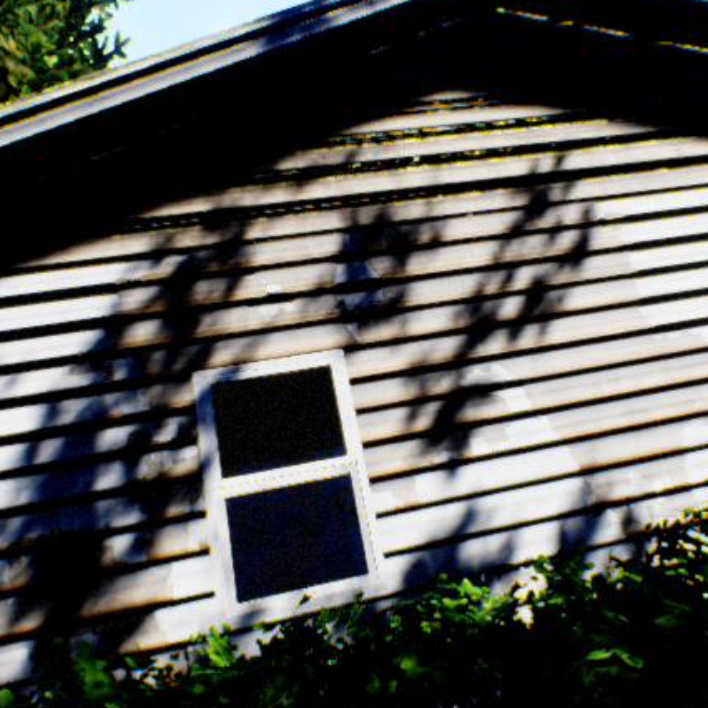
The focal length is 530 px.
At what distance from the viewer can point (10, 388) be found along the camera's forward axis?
3.54m

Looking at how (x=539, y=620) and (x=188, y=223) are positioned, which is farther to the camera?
(x=188, y=223)

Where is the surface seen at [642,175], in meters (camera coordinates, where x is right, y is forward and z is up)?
(2.47, 4.46, 1.53)

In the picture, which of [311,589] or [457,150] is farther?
[457,150]

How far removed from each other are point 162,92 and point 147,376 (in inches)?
78.7

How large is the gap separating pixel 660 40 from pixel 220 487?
5.60 m

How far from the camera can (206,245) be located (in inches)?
156

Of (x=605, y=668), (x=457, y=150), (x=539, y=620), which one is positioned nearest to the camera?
(x=605, y=668)

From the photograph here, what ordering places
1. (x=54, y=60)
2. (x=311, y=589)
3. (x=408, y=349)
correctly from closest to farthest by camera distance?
(x=311, y=589), (x=408, y=349), (x=54, y=60)

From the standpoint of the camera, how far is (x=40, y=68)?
1193cm

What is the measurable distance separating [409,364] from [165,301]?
1.79m

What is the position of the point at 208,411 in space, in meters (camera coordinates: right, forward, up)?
(-0.97, 3.58, -0.38)

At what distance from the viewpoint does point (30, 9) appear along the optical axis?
1244 centimetres

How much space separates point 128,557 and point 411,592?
1740mm

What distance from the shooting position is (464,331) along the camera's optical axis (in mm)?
3895

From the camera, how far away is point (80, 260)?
152 inches

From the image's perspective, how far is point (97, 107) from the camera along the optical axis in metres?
3.65

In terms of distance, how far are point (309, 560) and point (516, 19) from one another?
11.4 metres

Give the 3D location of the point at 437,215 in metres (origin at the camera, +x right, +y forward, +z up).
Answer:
(0.67, 4.19, 1.10)

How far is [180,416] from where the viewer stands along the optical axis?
3561mm

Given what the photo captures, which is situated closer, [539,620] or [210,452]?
[539,620]

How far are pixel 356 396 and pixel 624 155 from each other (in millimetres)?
3176

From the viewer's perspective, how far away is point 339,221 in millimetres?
4105
